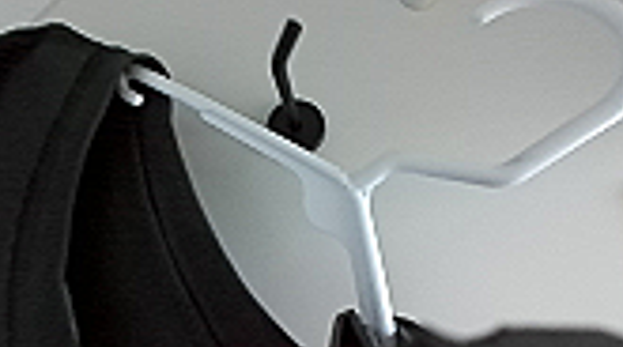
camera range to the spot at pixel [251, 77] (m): 0.262
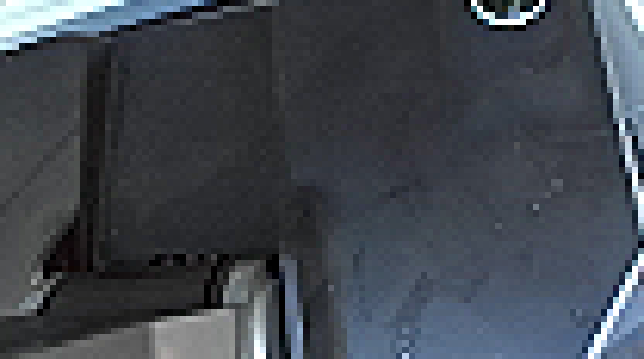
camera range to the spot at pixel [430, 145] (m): 0.412
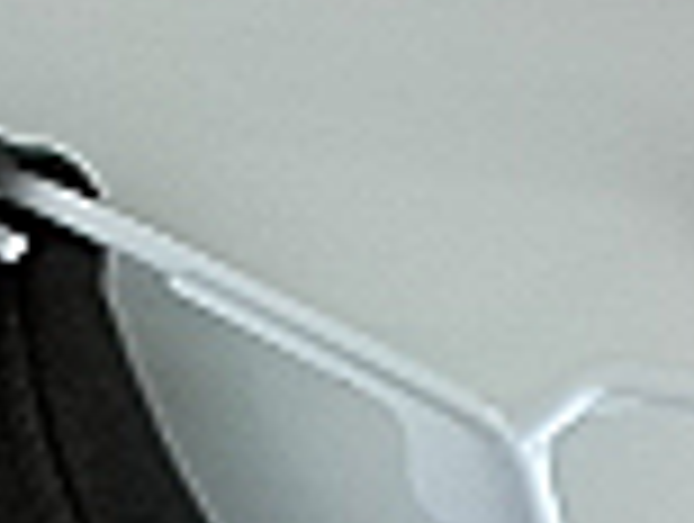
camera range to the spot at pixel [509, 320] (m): 0.193
